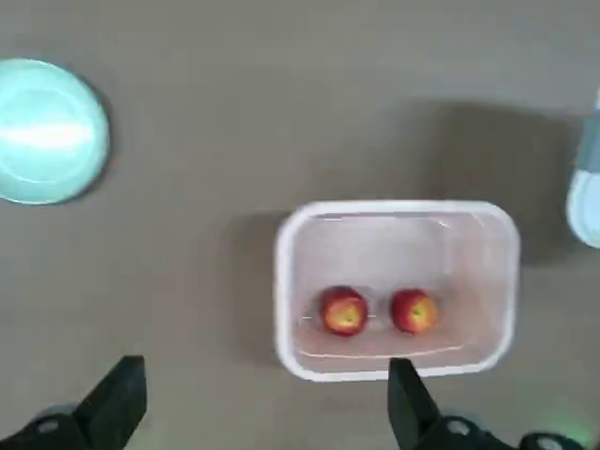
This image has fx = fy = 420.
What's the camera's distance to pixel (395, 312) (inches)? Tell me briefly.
The z-distance from the camera to pixel (395, 312) is 25.9 inches.
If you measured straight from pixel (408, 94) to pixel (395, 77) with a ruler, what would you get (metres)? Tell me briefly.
The distance of pixel (408, 94) from pixel (395, 77) is about 0.034 metres.
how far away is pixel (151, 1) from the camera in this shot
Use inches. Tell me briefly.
Seen from the camera, pixel (151, 1) lies at a depth of 23.7 inches.
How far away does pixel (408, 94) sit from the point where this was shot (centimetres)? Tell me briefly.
Pixel (408, 94) sits 67.1 centimetres from the camera.
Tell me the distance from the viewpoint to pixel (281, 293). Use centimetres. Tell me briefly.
Pixel (281, 293) is at a depth of 51.5 centimetres.
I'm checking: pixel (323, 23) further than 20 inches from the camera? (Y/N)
Y
